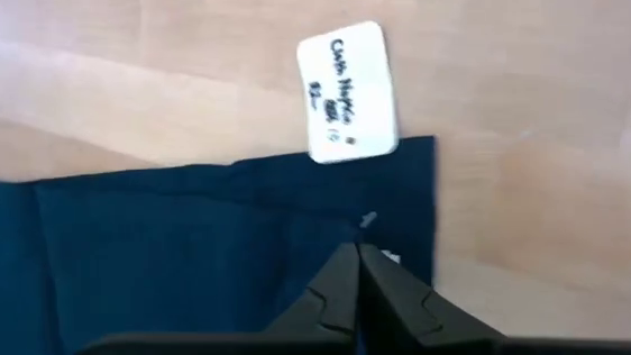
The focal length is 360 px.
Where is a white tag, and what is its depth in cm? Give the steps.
Location: (341, 55)
Edge pixels: (339, 29), (355, 159)
Size in the image = √((355 - 339)² + (159 - 29)²) = 131 px
Actual size ≈ 5.0 cm
Depth = focal length × actual size / size in the image = 360 × 5.0 / 131 = 13.7 cm
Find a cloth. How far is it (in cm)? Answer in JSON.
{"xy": [184, 248], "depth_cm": 18.8}
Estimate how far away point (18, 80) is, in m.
0.21
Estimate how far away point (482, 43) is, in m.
0.12
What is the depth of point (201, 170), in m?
0.17
